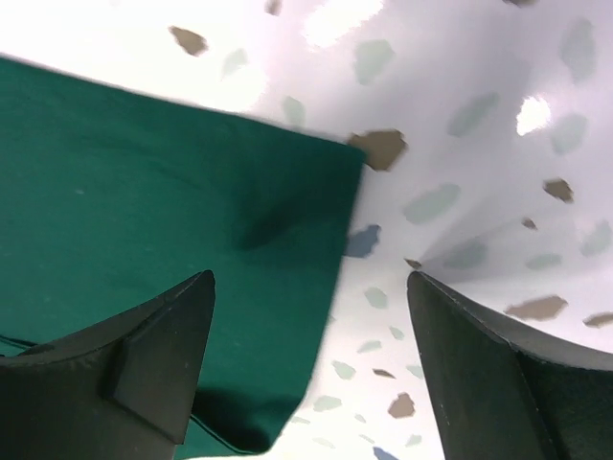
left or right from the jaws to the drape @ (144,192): Left.
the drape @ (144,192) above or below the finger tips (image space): Above.
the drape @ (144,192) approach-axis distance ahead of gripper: 1.3 in.
